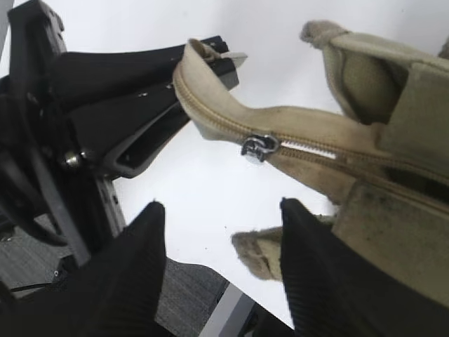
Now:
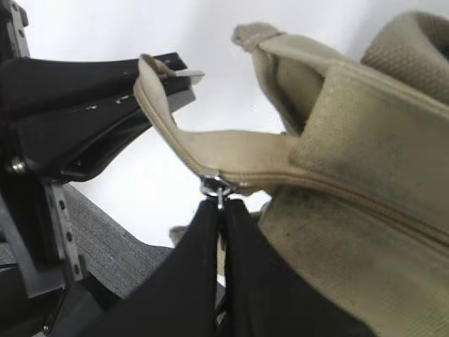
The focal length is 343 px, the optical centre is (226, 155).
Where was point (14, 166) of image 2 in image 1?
[68, 160]
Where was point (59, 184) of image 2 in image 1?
[110, 180]
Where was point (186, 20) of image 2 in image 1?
[216, 23]
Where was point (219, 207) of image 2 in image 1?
moved
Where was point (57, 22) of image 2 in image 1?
[83, 31]
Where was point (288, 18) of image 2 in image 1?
[324, 16]
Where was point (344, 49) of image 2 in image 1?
hidden
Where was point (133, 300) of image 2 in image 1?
on the gripper
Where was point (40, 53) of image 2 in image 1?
hidden
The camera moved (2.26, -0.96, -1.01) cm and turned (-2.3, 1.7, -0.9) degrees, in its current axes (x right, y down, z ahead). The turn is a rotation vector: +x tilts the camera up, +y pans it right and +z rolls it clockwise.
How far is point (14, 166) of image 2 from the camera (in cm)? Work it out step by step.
Match in image 1: (68, 160)
Lens distortion: small
With the camera's turn undone = (68, 160) rotated by (2.3, -1.7, 0.9) degrees = (55, 144)
Shift in x = 55 - 14 = 41 px
Pixels from centre = 55 - 226 = -171 px
Depth = (focal length * move right - pixels from centre * move ahead) / shift = (343 * 2.26 - (-171) * (-1.01)) / 41 = (775.18 - 172.71) / 41 = 602.47 / 41 = 14.7 cm
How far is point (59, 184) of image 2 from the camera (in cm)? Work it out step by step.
Match in image 1: (110, 180)
Lens distortion: small
With the camera's turn undone = (110, 180) rotated by (2.3, -1.7, 0.9) degrees = (99, 164)
Shift in x = 99 - 59 = 40 px
Pixels from centre = 99 - 226 = -127 px
Depth = (focal length * move right - pixels from centre * move ahead) / shift = (343 * 2.26 - (-127) * (-1.01)) / 40 = (775.18 - 128.27) / 40 = 646.91 / 40 = 16.2 cm
